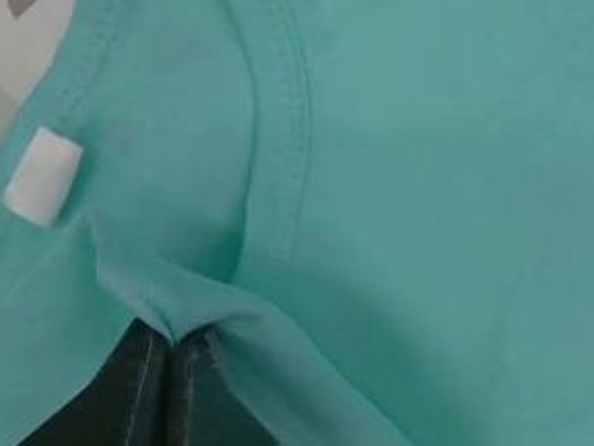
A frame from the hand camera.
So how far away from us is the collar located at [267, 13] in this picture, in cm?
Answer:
It's about 21.3 cm away.
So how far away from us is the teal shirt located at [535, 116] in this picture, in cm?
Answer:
It's about 21.8 cm away.
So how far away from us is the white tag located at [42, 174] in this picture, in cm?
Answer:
It's about 21.2 cm away.
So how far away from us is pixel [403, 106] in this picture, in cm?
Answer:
It's about 21.8 cm away.
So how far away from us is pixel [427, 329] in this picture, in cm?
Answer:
It's about 22.8 cm away.
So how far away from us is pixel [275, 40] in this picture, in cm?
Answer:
It's about 21.5 cm away.
